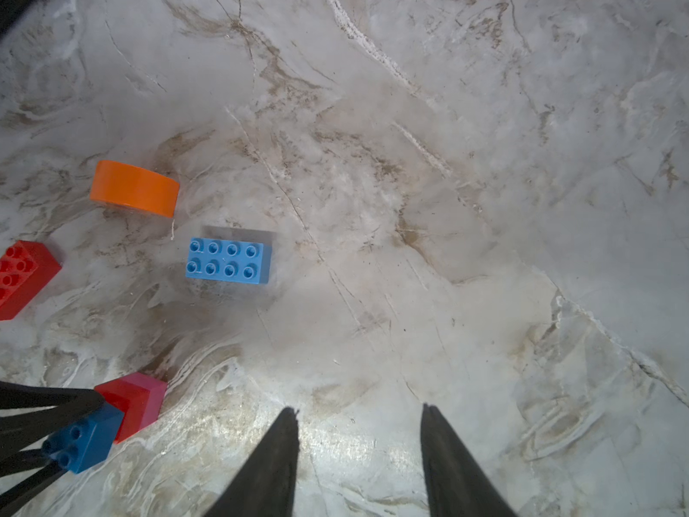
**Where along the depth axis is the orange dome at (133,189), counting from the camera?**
25.0 cm

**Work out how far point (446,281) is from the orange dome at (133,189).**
27.0 cm

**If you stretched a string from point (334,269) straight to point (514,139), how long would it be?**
19.1 cm

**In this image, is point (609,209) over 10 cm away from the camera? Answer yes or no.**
yes

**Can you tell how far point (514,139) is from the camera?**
24.7 cm

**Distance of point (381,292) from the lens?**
24.9 cm

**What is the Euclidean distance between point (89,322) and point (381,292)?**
26.7 cm

